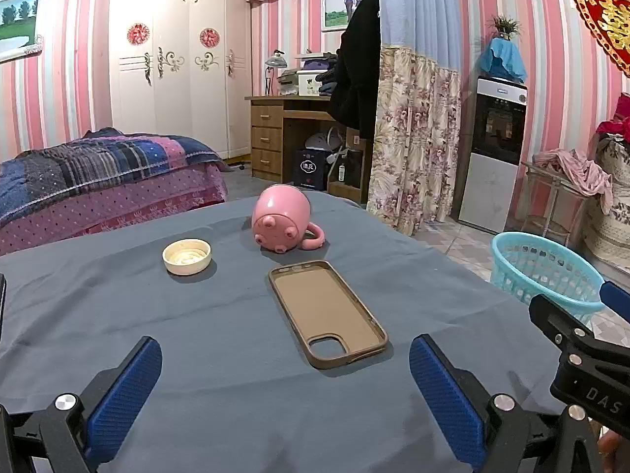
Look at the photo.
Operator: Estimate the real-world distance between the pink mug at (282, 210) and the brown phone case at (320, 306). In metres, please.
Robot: around 0.138 metres
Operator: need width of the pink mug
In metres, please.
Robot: around 0.078 metres
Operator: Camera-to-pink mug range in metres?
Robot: around 0.379 metres
